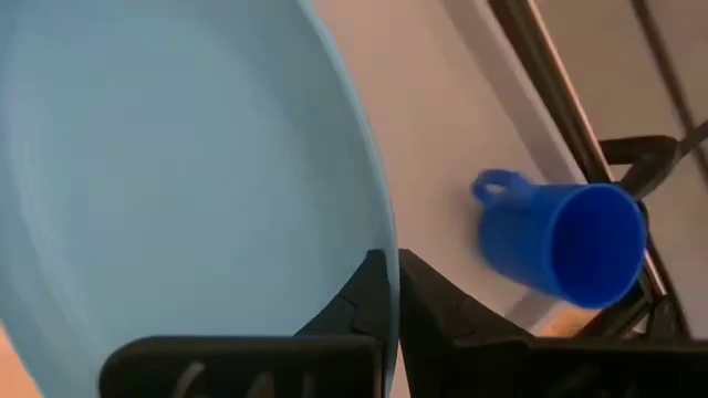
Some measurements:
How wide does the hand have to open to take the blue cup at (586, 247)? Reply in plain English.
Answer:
Best guess: 7.7 cm.
